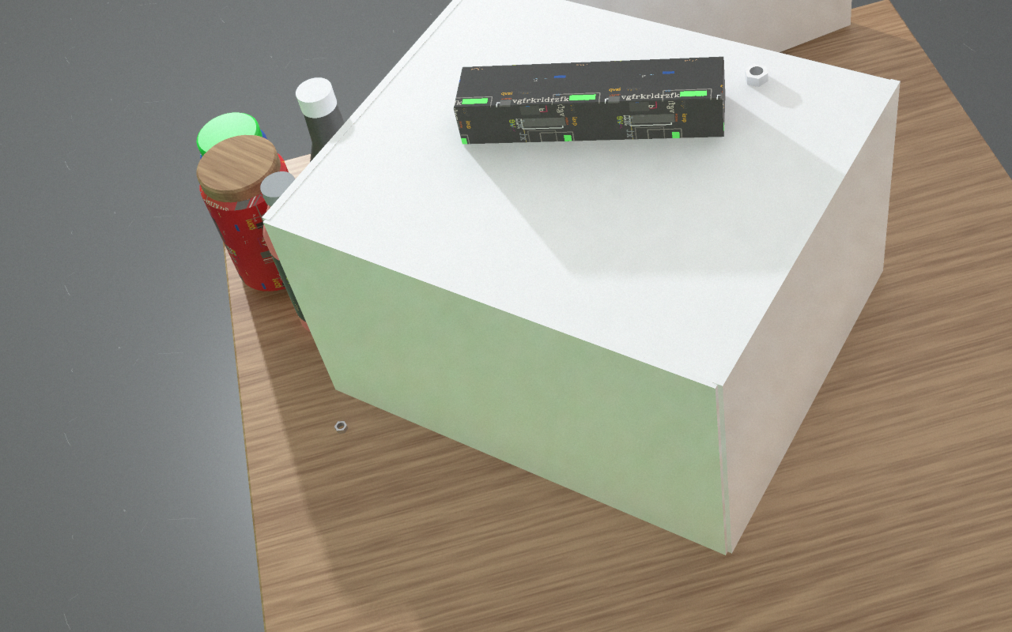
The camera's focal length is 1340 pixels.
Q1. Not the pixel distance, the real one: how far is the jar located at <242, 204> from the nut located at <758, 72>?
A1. 46.1 centimetres

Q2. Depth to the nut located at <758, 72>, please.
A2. 103.7 centimetres

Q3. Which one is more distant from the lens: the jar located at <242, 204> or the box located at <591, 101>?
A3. the jar

